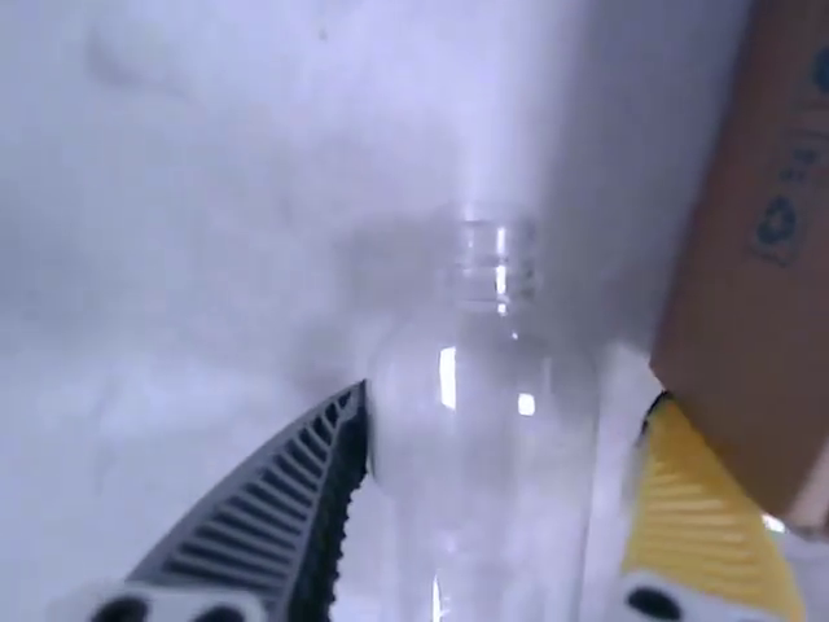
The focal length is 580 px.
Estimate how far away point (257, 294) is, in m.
0.123
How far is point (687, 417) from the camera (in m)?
0.106
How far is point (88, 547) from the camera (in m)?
0.145
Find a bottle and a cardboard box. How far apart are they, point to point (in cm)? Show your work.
Bottle: pixel (482, 463), depth ≈ 12.7 cm
Cardboard box: pixel (741, 355), depth ≈ 9.4 cm
Difference across the image ≈ 4.6 cm
Depth difference = 12.7 − 9.4 = 3.3 cm
Total distance = √(difference across the image² + depth difference²) = √(4.6² + 3.3²) = 5.7 cm
